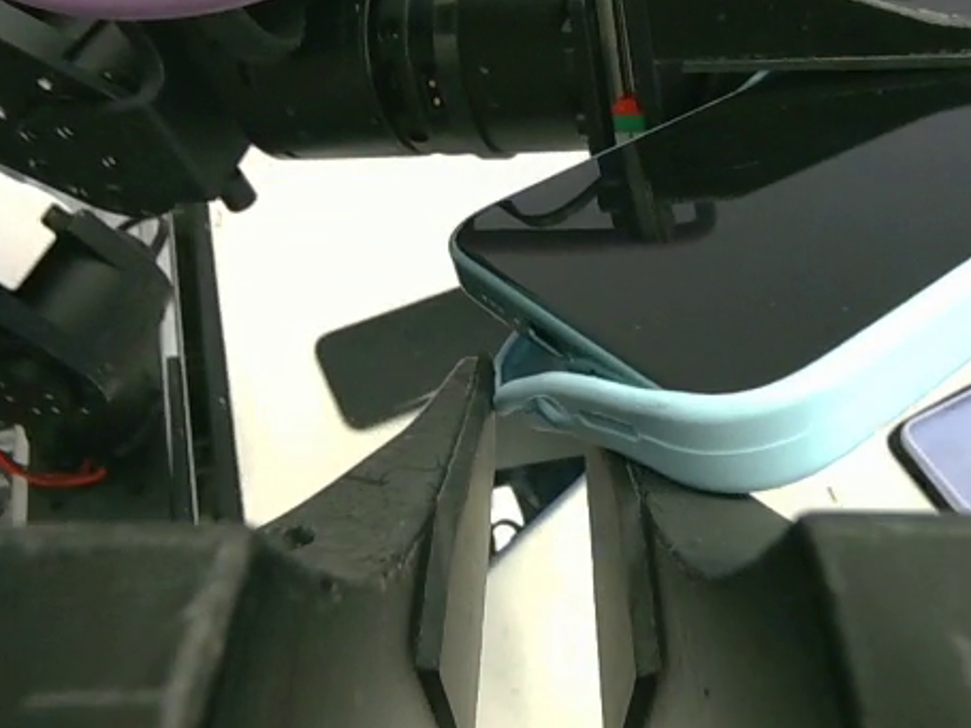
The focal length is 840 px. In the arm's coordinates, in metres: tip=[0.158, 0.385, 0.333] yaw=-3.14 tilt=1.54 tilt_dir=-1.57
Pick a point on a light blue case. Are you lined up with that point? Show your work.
Light blue case: at (754, 440)
Where the gripper would land if it went straight down: (546, 389)
Gap right in the picture ≈ 0.015 m
Gap up in the picture ≈ -0.037 m
Picture right, in the arm's axes = (cos(yaw), sin(yaw)) = (cos(-3.14), sin(-3.14)) = (-1.000, -0.002)
Picture up, in the arm's axes = (-sin(yaw), cos(yaw)) = (0.002, -1.000)
Move = gap right · picture right + gap up · picture up = 0.015 · (-1.000, -0.002) + (-0.037) · (0.002, -1.000) = (-0.015, 0.037) m
New position = tip + move = (0.158, 0.385) + (-0.015, 0.037) = (0.143, 0.422) m
Distance to move = √((-0.015)² + 0.037²) = 0.040 m
Lined up (within 0.02 m)? 0.040 ≥ 0.02, so no
